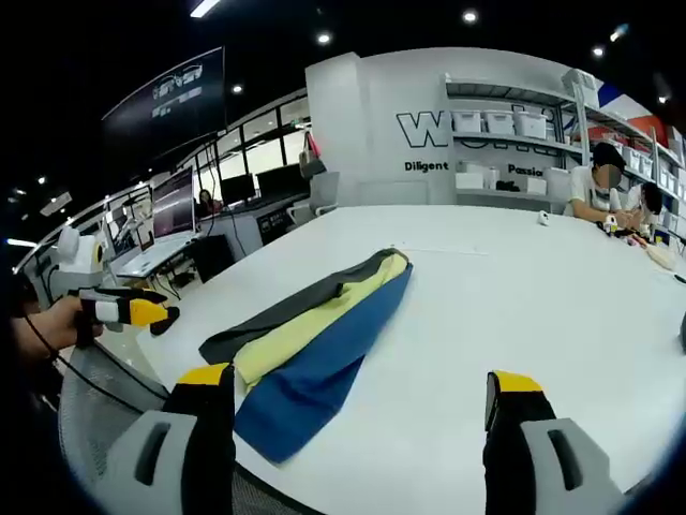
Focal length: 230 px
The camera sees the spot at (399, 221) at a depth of 85.2 centimeters.
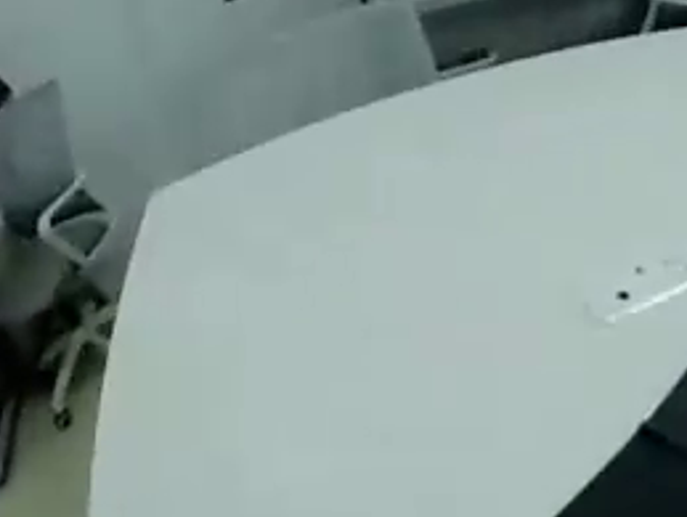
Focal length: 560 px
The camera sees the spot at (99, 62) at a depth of 214.3 centimeters.
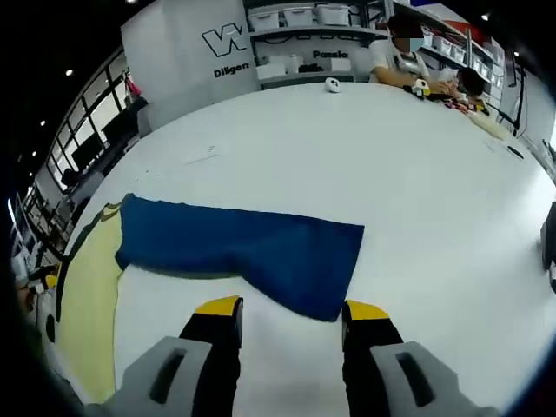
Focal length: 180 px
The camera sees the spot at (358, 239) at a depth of 15.6 centimeters.
